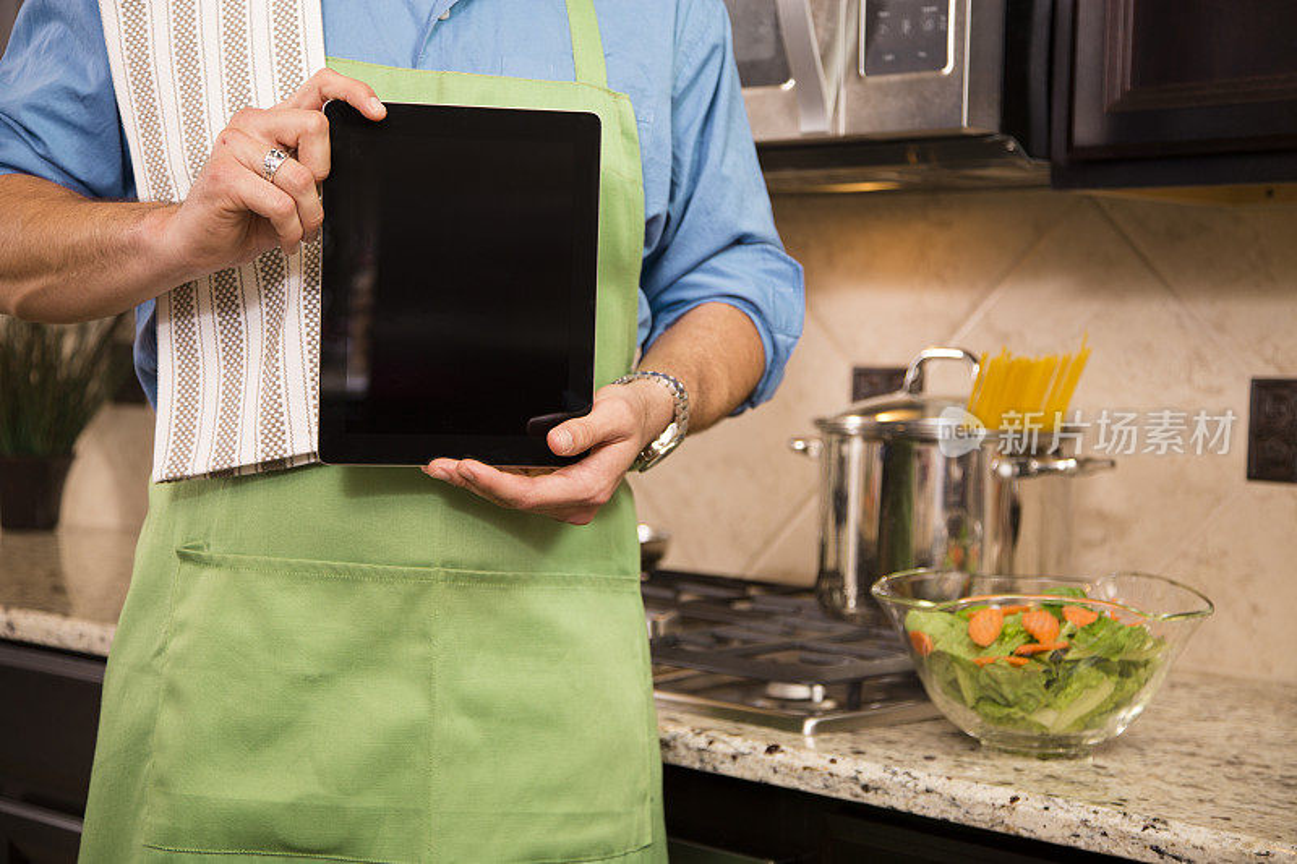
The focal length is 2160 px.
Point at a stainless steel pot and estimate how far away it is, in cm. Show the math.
Position in the image: (933, 493)
Edges: (822, 493), (1111, 467)
Apparent size = √((1111 - 822)² + (493 - 467)²) = 290 px
Actual size ≈ 27.9 cm
Distance from the camera = focal length × actual size / apparent size = 2160 × 27.9 / 290 = 207.8 cm
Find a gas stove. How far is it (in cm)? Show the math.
Position in the image: (774, 658)
Edges: (647, 616), (936, 710)
Apparent size = √((936 - 647)² + (710 - 616)²) = 304 px
Actual size ≈ 28.1 cm
Distance from the camera = focal length × actual size / apparent size = 2160 × 28.1 / 304 = 199.7 cm
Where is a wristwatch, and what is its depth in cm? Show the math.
Position in the image: (672, 428)
Edges: (660, 461), (663, 373)
Apparent size = √((663 - 660)² + (461 - 373)²) = 88 px
Actual size ≈ 6.5 cm
Distance from the camera = focal length × actual size / apparent size = 2160 × 6.5 / 88 = 159.5 cm
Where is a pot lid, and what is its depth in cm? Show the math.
Position in the image: (905, 406)
Edges: (822, 430), (975, 376)
Apparent size = √((975 - 822)² + (430 - 376)²) = 162 px
Actual size ≈ 15.6 cm
Distance from the camera = focal length × actual size / apparent size = 2160 × 15.6 / 162 = 208.0 cm
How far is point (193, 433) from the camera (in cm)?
156.8
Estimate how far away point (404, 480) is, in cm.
156.3
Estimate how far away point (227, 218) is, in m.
1.450
